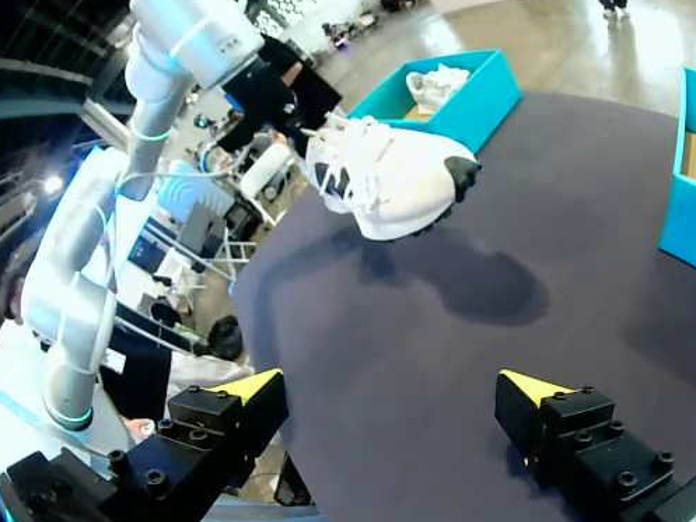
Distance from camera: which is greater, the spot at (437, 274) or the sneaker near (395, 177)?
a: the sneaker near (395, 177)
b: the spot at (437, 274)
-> b
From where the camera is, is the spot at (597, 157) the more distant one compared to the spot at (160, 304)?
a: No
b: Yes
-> a
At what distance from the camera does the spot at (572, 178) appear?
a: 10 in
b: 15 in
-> b
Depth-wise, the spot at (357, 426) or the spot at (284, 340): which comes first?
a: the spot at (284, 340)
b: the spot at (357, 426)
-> b
